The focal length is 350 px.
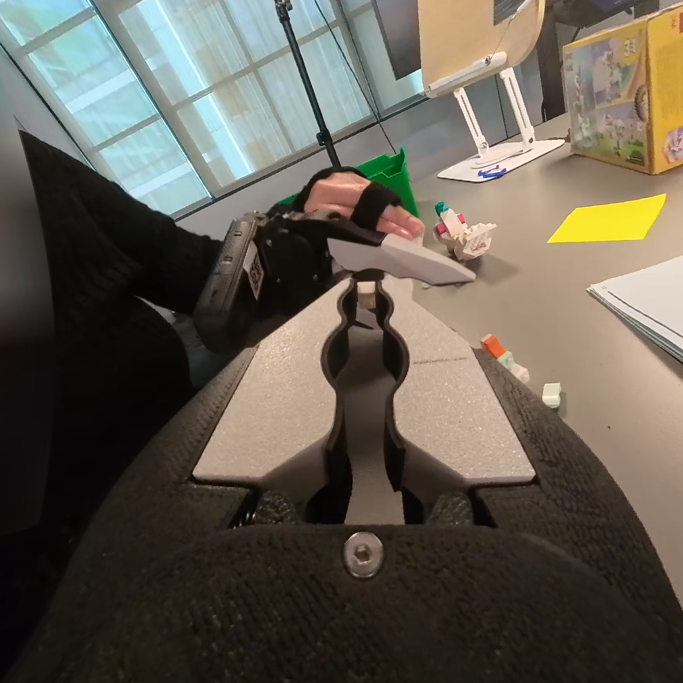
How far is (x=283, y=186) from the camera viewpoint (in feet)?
9.330

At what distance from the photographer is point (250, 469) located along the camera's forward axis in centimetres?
6.9

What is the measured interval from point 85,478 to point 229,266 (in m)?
0.193

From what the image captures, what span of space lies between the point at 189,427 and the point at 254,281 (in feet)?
0.660

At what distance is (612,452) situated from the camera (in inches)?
6.17

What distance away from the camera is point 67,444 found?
0.272m

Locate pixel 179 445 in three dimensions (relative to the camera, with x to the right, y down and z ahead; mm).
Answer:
(-32, 21, 75)

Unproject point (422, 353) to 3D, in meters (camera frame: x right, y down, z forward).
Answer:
(0.022, 0.003, 0.094)

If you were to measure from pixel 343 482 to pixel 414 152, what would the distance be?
301.9 centimetres

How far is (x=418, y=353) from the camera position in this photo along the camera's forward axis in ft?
0.307

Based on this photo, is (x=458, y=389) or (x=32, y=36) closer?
(x=458, y=389)

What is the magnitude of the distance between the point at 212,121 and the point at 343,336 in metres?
3.235

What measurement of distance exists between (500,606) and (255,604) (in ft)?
0.105

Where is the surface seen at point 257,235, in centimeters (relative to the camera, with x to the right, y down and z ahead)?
(-6.3, -8.2, 26.4)

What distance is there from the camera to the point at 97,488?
0.290 meters

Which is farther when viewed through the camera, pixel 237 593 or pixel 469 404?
pixel 469 404

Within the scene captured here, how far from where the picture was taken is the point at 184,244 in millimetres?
440

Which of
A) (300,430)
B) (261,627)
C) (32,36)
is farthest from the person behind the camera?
(32,36)

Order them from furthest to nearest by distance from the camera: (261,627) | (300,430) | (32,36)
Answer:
(32,36)
(300,430)
(261,627)

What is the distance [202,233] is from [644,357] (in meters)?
3.295

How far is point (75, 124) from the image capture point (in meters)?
2.686

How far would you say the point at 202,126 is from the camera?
267.3cm
